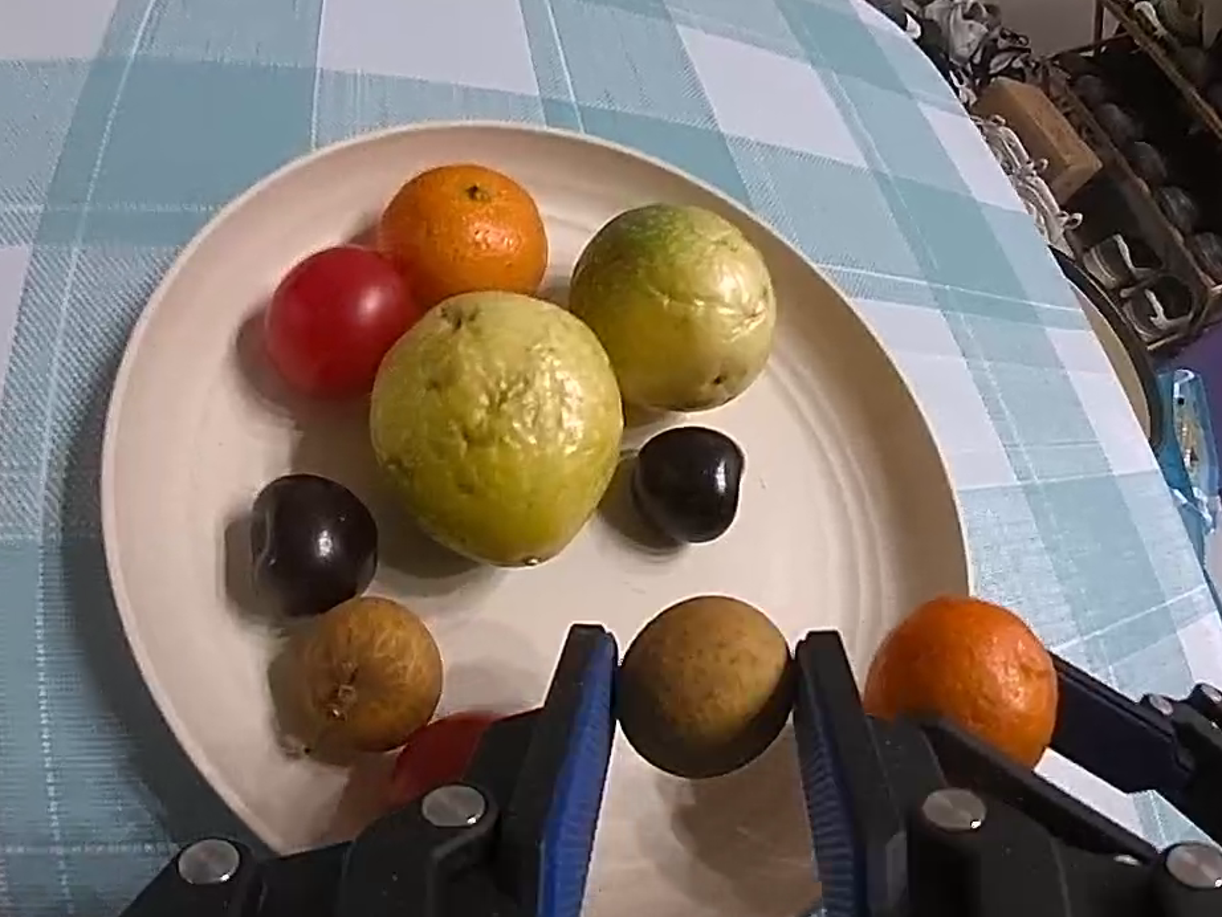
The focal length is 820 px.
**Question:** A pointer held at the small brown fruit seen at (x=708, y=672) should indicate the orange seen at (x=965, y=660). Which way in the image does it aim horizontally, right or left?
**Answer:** Right.

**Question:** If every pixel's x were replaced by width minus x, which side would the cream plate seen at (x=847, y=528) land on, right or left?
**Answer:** Left.

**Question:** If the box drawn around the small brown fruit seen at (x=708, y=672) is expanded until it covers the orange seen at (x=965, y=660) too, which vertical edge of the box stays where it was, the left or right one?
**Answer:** Left.

